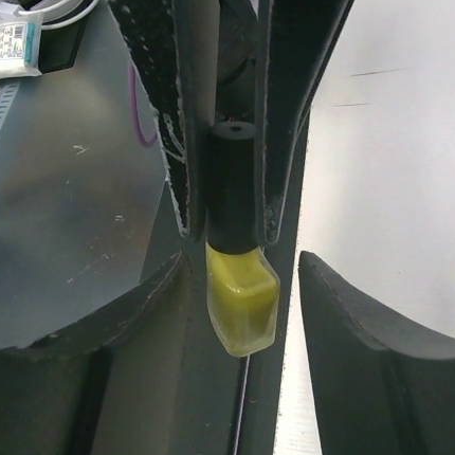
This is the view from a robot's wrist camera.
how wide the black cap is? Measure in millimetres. 12 millimetres.
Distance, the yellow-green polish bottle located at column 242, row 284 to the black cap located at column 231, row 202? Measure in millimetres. 23 millimetres.
